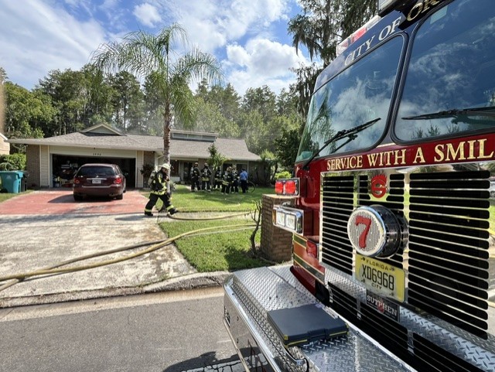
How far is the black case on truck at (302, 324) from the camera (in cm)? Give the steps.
Edge pixels: (274, 331), (342, 319)
Physical size ≈ 33.6 cm
Size in pixels = √((342 - 274)² + (331 - 319)²) = 69 px
Focal length ≈ 290 px
Depth = focal length × physical size / size in pixels = 290 × 33.6 / 69 = 141.2 cm
